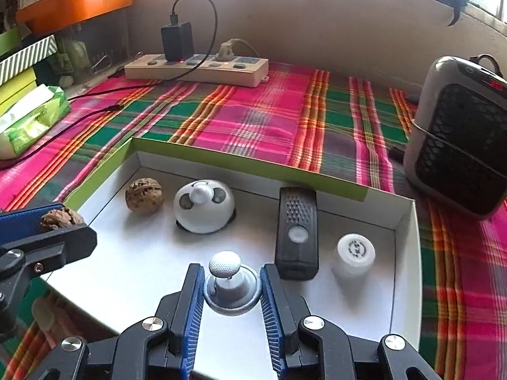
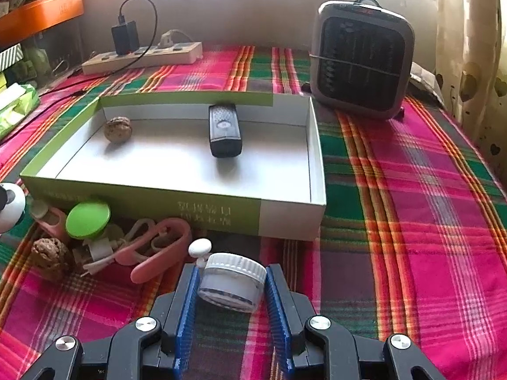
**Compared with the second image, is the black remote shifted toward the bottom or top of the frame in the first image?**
Bottom.

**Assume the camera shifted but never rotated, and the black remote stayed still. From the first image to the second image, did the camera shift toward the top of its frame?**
No.

